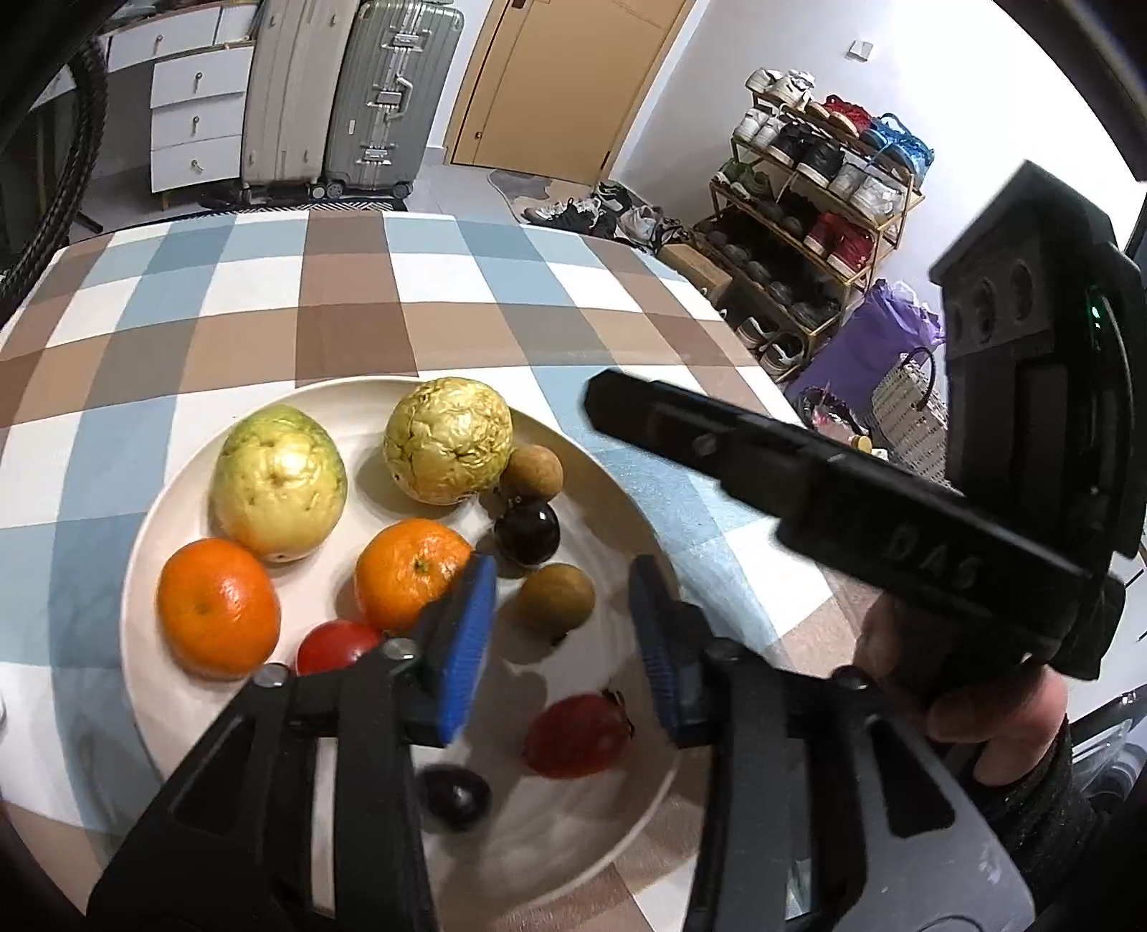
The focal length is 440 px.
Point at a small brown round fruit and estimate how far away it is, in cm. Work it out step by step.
Location: (531, 474)
Endpoints: (531, 498), (532, 444)
Size in the image = sqrt((532 - 531)**2 + (498 - 444)**2) = 54 px
Actual size ~ 2.1 cm
Depth = focal length * actual size / size in the image = 440 * 2.1 / 54 = 17.1 cm
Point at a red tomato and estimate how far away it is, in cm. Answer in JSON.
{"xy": [579, 735], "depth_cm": 11.2}
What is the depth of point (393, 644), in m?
0.077
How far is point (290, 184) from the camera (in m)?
1.096
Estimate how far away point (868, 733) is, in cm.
4.9
